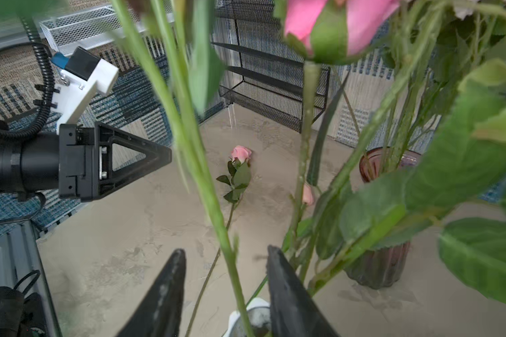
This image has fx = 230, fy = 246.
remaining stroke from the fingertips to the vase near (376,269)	17.3 centimeters.
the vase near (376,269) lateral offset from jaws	Right: 23.7 centimeters.
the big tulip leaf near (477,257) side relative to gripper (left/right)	Right.
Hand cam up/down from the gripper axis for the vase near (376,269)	Down.
